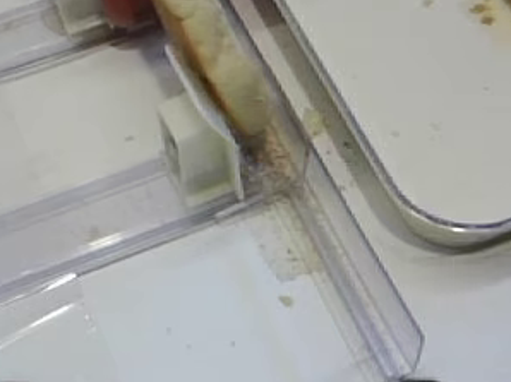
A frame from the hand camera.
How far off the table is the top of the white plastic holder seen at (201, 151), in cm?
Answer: 5.8
